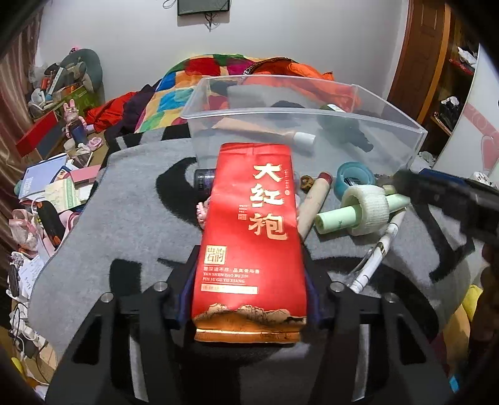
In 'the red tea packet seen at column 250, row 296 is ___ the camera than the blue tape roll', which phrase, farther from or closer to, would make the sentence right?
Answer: closer to
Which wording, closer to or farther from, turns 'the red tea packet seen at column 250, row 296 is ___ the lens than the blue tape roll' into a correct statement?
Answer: closer to
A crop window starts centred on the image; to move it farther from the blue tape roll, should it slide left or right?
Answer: left
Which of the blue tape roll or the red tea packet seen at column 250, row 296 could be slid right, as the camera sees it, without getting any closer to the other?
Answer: the blue tape roll
